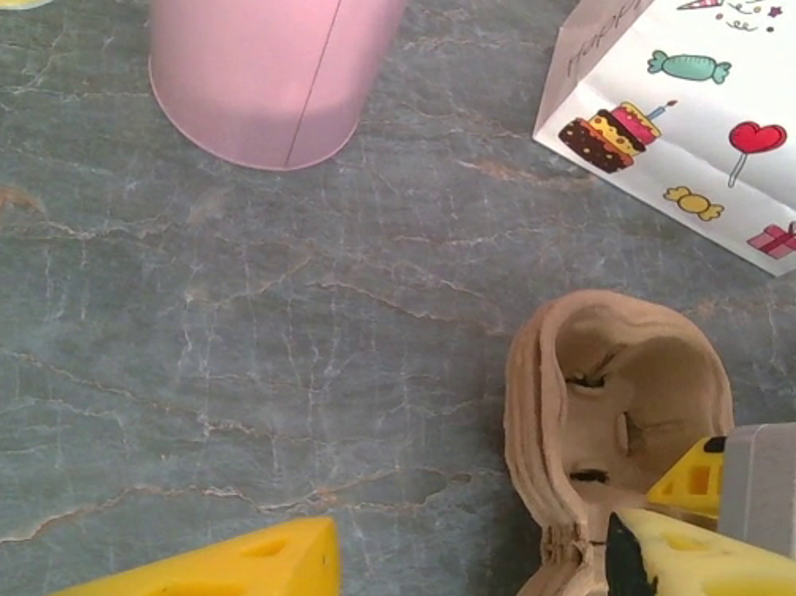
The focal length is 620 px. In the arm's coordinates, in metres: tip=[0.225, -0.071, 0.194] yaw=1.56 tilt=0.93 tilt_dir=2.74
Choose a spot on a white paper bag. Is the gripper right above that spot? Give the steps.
White paper bag: pixel (766, 84)
Spot straight below the gripper: (268, 559)
Offset right in the image ~ 0.205 m
Offset up in the image ~ 0.222 m
Image right, in the arm's axes = (cos(yaw), sin(yaw)) = (cos(1.56), sin(1.56)) = (0.011, 1.000)
Image up, in the arm's axes = (-sin(yaw), cos(yaw)) = (-1.000, 0.011)
Move = offset right * image right + offset up * image up = 0.205 * (0.011, 1.000) + 0.222 * (-1.000, 0.011) = (-0.220, 0.207) m
Target = tip + move = (0.225, -0.071) + (-0.220, 0.207) = (0.005, 0.136) m
Distance to move = sqrt((-0.220)**2 + 0.207**2) = 0.302 m
Lined up (within 0.02 m)? 0.302 >= 0.02, so no
